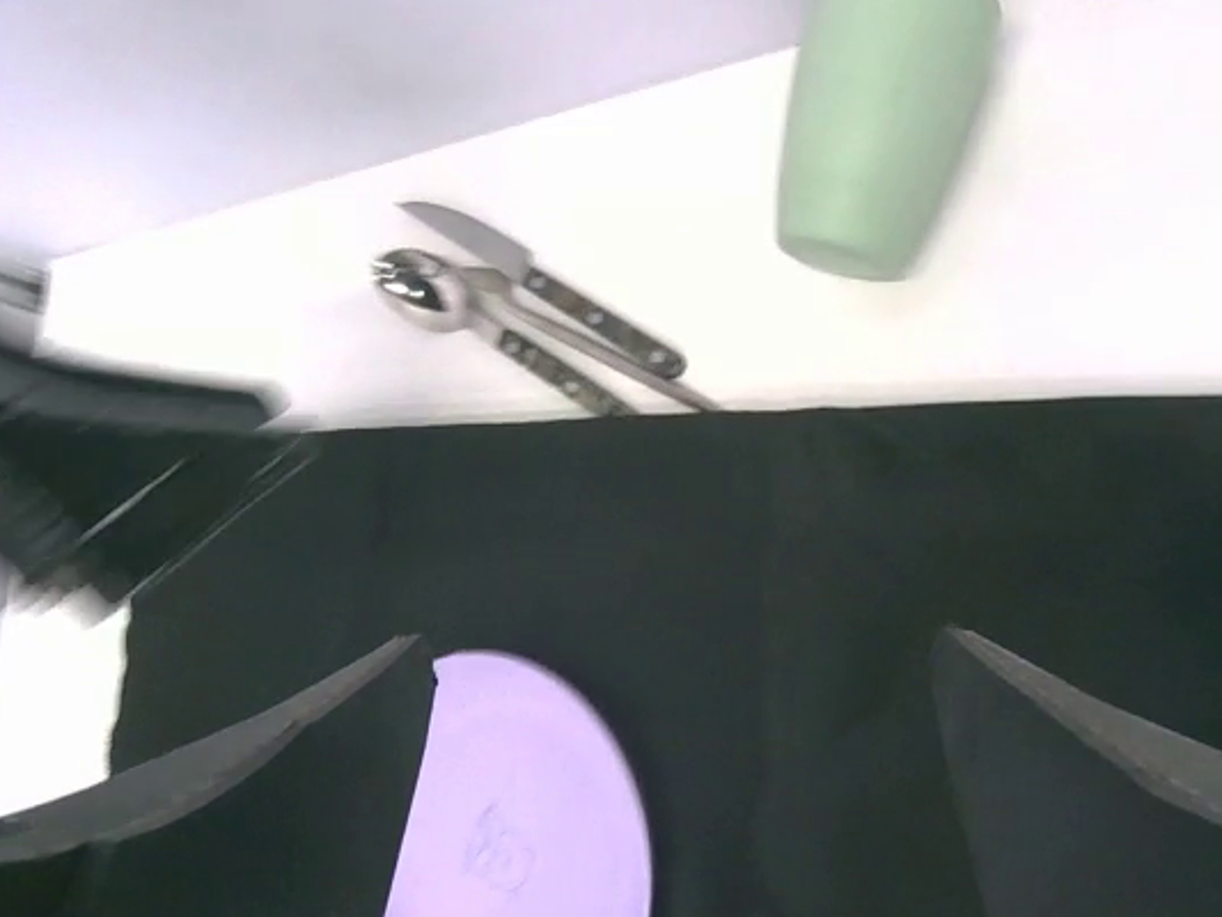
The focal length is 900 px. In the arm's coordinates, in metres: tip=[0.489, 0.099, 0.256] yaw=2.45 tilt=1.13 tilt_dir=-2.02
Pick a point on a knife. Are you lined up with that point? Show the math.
Knife: pixel (592, 312)
Spot straight below the gripper: (963, 689)
Gap right in the picture ≈ -0.173 m
Gap up in the picture ≈ 0.195 m
Picture right, in the arm's axes = (cos(yaw), sin(yaw)) = (cos(2.45), sin(2.45)) = (-0.770, 0.638)
Picture up, in the arm's axes = (-sin(yaw), cos(yaw)) = (-0.638, -0.770)
Move = gap right * picture right + gap up * picture up = -0.173 * (-0.770, 0.638) + 0.195 * (-0.638, -0.770) = (0.009, -0.261) m
New position = tip + move = (0.489, 0.099) + (0.009, -0.261) = (0.498, -0.162) m
Length of the move = sqrt(0.009^2 + (-0.261)^2) = 0.261 m
Lined up (within 0.02 m)? 0.261 >= 0.02, so no
